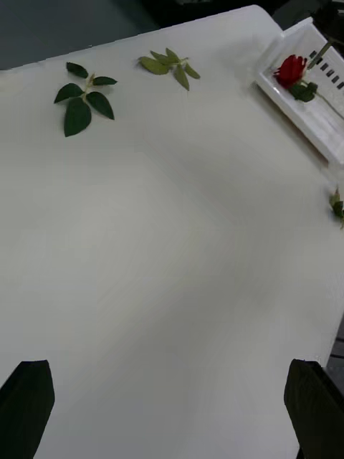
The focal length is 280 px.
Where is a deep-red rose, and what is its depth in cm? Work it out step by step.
Position in the image: (290, 71)
Opposite edges: (282, 63), (300, 77)
Size in pixels = sqrt((300 - 282)^2 + (77 - 63)^2) = 23 px
Real size ≈ 6.3 cm
Depth = focal length * real size / size in pixels = 280 * 6.3 / 23 = 76.7 cm
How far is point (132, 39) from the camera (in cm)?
59.1
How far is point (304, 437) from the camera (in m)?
0.09
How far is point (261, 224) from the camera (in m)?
0.56
